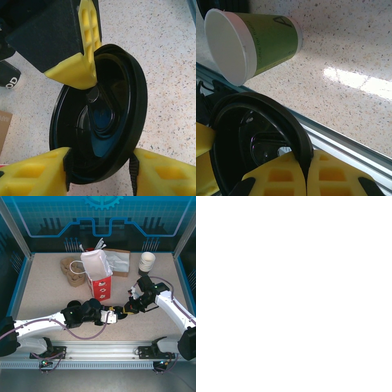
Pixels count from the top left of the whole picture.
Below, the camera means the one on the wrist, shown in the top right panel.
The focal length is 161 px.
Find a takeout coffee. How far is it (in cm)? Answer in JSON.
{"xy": [260, 38], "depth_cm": 17.9}
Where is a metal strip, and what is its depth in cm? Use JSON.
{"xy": [356, 151], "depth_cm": 26.4}
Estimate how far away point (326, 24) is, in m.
0.210
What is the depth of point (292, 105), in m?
0.325
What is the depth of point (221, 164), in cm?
12.7
